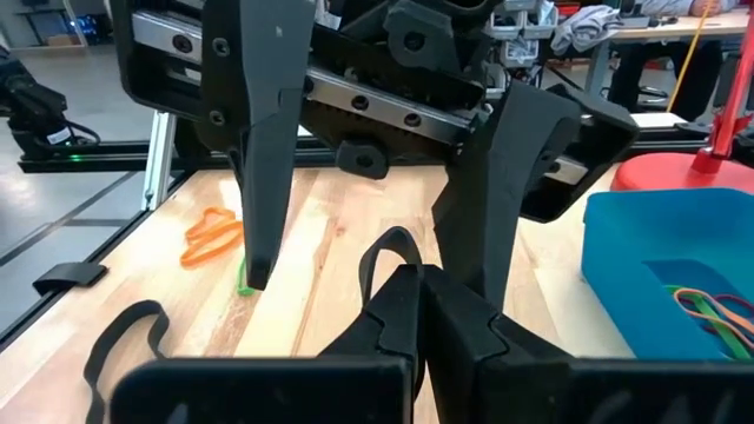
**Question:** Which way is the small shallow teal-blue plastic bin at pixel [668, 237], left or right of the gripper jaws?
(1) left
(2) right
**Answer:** 2

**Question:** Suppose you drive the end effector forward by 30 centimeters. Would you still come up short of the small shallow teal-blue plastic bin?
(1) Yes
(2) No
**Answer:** 2

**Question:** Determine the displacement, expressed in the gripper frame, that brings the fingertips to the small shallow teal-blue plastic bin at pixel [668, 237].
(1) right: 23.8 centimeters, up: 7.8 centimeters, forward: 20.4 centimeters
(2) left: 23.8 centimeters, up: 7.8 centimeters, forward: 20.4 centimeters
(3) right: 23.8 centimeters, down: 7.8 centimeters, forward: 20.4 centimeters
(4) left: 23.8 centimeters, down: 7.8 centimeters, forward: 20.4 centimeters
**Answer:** 3

